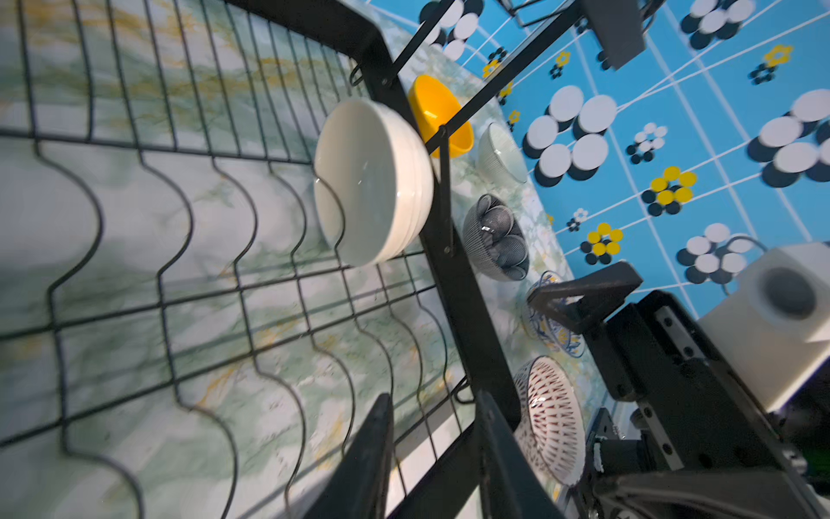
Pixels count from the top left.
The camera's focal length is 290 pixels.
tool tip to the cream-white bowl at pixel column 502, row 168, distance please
43.2cm.

